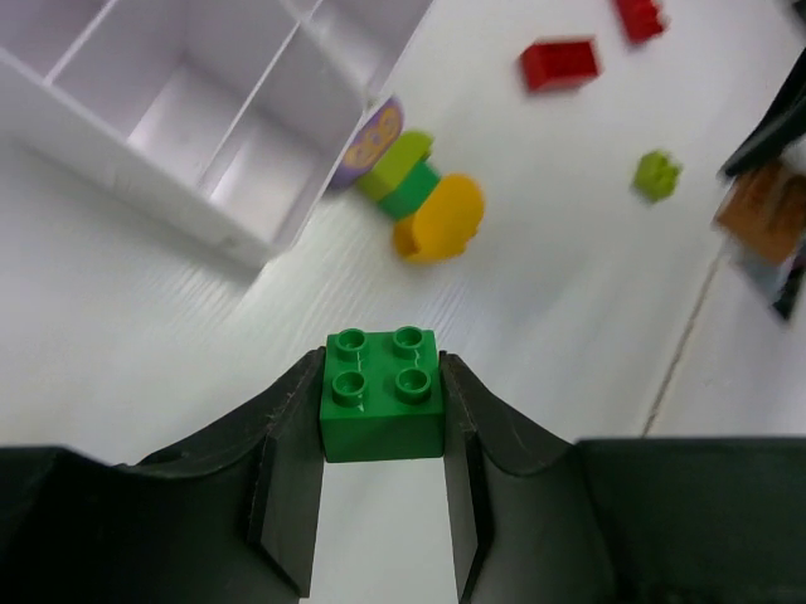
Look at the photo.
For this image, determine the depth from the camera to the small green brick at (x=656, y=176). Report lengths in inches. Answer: 17.1 inches
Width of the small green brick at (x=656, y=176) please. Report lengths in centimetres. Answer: 3.7 centimetres
